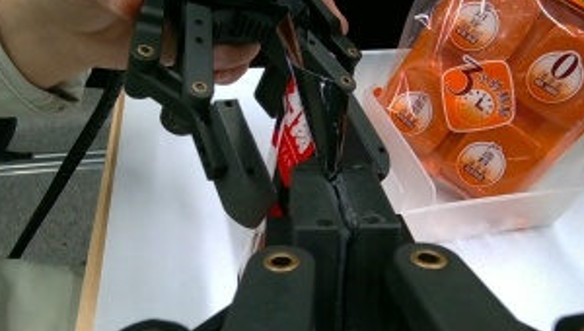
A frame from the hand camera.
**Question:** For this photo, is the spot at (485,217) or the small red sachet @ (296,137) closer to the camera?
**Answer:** the small red sachet @ (296,137)

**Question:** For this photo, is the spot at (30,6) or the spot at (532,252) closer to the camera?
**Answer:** the spot at (30,6)

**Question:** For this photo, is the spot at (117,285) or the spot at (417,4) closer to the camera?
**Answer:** the spot at (117,285)

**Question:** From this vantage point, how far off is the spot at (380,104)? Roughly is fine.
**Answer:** approx. 35 centimetres

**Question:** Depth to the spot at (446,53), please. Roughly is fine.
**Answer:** approx. 32 centimetres

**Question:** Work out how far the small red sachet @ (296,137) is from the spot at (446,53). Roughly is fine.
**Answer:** approx. 23 centimetres

